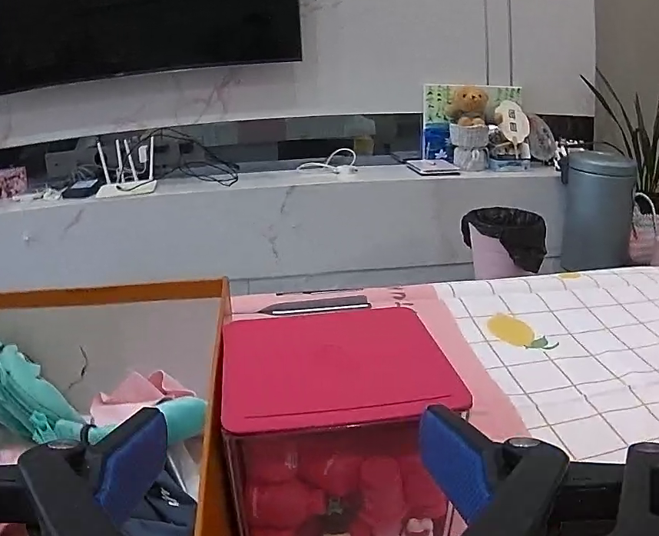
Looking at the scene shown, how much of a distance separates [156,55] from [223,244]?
659 mm

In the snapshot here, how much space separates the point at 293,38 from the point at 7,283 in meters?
1.258

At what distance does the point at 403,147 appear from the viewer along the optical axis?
2056mm

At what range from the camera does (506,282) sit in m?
0.669

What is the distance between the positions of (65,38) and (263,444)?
1.829 m

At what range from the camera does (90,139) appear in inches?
73.14

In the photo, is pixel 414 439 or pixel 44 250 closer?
pixel 414 439

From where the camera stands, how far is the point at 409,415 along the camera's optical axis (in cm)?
24.0

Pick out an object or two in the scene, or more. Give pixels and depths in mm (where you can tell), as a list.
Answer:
- checked lemon-print tablecloth [637,352]: 509 mm
- red-lidded clear box [341,375]
- teal soft toy [13,391]: 331 mm

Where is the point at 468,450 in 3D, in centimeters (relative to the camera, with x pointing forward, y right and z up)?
(10.9, 2.8, -3.6)

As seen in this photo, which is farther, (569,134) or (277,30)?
(569,134)

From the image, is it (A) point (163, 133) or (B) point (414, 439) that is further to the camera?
(A) point (163, 133)

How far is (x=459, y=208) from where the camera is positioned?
1.860 m

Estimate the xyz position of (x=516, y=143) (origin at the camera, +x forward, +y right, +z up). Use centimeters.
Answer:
(196.0, 67.5, 44.7)

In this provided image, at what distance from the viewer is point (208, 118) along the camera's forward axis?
6.231ft

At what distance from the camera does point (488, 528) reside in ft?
0.239

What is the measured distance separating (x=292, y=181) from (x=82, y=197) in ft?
2.254

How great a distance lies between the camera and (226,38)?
1.732 meters
